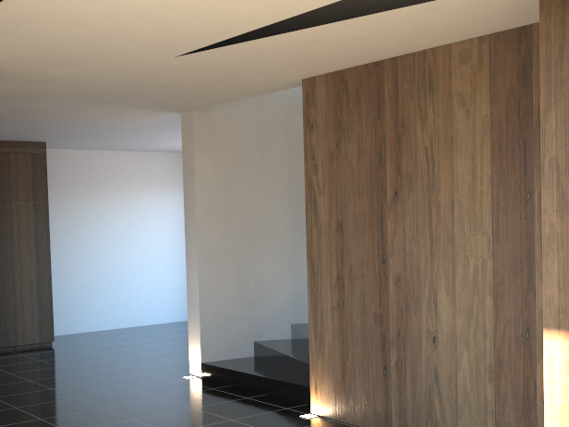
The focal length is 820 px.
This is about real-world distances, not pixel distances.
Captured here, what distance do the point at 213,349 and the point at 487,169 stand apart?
4054 mm

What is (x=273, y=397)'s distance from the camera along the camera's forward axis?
722 centimetres

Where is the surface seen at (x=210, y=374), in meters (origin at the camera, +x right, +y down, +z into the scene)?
(-0.74, 1.61, 8.10)

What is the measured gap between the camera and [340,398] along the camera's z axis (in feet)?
20.6

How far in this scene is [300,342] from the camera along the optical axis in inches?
317

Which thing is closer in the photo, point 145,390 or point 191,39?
point 191,39

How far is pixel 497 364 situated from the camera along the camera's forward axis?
5142mm

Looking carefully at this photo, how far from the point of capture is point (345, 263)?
6.23m

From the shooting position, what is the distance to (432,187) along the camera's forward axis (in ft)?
18.2

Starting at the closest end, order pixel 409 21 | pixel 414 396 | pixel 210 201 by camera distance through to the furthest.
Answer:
1. pixel 409 21
2. pixel 414 396
3. pixel 210 201

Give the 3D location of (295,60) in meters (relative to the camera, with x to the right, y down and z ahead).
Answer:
(0.07, -1.07, 5.81)

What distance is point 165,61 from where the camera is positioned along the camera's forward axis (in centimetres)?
569

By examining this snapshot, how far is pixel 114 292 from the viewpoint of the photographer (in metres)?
12.3

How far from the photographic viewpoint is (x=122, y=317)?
487 inches

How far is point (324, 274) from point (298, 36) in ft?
6.80

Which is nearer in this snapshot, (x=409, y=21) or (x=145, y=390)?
(x=409, y=21)

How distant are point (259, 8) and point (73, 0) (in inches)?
37.5

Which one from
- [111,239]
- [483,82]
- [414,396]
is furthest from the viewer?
[111,239]

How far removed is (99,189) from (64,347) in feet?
8.84

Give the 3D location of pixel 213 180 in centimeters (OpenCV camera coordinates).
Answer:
(-72, -33, 835)

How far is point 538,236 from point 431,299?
3.10 ft

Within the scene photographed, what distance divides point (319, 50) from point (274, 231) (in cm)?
339
